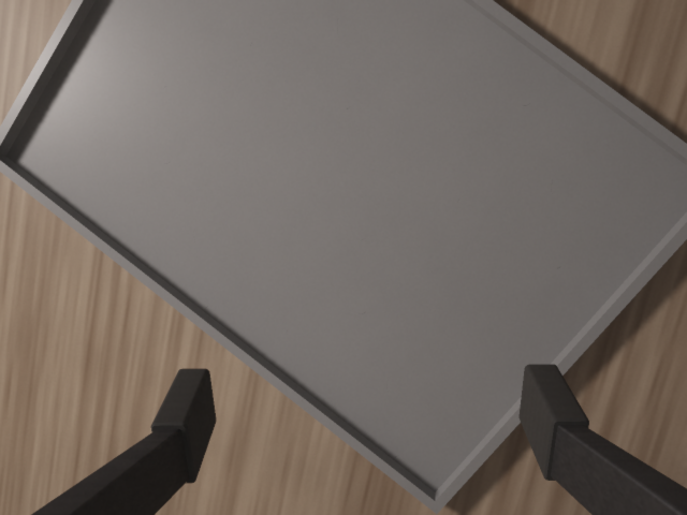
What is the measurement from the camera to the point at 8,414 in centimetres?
32.2

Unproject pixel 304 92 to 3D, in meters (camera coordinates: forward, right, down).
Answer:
(0.268, -0.018, -0.078)

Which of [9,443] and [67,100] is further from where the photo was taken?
[9,443]

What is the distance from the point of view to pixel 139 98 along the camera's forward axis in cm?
28.1

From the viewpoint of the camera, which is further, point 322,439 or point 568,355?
point 322,439

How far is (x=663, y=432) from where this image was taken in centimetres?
26.7

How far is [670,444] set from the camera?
26.8 cm

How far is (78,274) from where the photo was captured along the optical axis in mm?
303

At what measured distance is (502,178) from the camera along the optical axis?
0.260 m

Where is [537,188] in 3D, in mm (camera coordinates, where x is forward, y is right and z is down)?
(258, 88, -31)

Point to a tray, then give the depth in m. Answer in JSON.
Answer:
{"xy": [357, 201], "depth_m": 0.271}

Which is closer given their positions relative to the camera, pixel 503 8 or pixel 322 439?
pixel 503 8

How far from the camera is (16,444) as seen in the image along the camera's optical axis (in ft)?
1.062

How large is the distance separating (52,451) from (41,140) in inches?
6.78

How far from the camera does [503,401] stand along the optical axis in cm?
27.4

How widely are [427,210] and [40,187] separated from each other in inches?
7.76

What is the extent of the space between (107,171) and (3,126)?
0.182 ft

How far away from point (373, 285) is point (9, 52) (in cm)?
22.1
